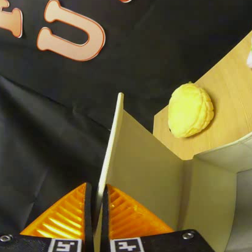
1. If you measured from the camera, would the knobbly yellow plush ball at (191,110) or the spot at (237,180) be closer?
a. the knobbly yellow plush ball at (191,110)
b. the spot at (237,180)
b.
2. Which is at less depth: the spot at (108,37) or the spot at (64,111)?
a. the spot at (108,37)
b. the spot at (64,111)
a.
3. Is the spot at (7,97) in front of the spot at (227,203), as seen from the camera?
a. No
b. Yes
a.
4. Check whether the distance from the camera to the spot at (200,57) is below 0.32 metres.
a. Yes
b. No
b.
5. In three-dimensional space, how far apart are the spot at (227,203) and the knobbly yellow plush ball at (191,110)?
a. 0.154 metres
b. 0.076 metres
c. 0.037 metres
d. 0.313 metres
d.
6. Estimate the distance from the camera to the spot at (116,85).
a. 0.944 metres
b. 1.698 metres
a.
